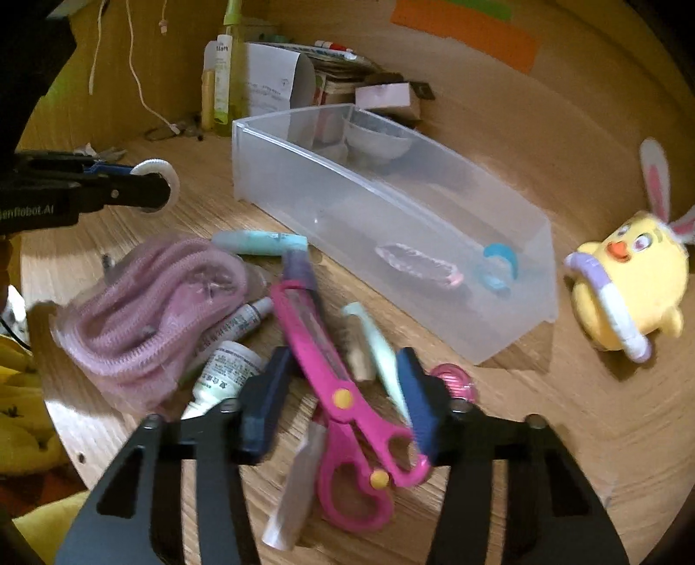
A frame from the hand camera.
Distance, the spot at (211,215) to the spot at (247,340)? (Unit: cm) Roughly 13 centimeters.
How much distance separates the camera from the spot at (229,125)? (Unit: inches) Roughly 12 inches.
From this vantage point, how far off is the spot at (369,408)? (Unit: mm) Roughly 114 millimeters.
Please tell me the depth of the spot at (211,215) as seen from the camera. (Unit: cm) Roughly 21 centimeters.
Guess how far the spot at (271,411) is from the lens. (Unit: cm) Roughly 8 centimeters.
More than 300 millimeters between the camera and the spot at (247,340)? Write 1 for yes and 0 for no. 0
